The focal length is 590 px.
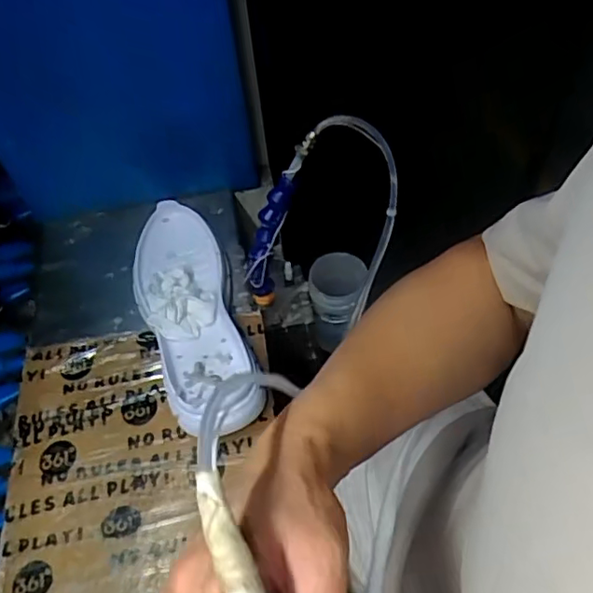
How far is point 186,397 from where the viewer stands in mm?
535

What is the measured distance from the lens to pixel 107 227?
70.9 centimetres

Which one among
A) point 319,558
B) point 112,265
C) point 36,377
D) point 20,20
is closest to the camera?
point 319,558

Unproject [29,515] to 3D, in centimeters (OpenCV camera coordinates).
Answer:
(-23.2, 19.0, 51.3)

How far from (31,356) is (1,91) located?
0.877 feet

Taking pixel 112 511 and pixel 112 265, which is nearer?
pixel 112 511

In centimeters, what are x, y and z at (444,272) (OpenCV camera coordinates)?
(9.8, -1.6, 39.3)

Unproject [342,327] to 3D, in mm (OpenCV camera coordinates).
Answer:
(57, 39, 731)

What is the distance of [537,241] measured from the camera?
0.308 m

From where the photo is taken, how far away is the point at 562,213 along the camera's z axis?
27.0 centimetres

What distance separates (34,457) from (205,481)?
39.9cm

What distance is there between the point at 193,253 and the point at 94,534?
1.009ft

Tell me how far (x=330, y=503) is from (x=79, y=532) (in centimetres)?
33.7

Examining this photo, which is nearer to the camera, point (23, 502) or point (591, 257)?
point (591, 257)

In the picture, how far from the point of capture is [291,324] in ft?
2.274

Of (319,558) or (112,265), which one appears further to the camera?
(112,265)

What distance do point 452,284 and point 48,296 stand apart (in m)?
0.465

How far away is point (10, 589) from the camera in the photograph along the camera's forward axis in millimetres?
477

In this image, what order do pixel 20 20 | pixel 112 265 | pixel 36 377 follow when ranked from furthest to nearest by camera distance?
1. pixel 112 265
2. pixel 36 377
3. pixel 20 20

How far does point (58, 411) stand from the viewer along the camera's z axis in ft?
1.891

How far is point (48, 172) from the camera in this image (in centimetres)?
68.8

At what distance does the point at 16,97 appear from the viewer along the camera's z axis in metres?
0.595

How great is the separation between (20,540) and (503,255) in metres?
0.453
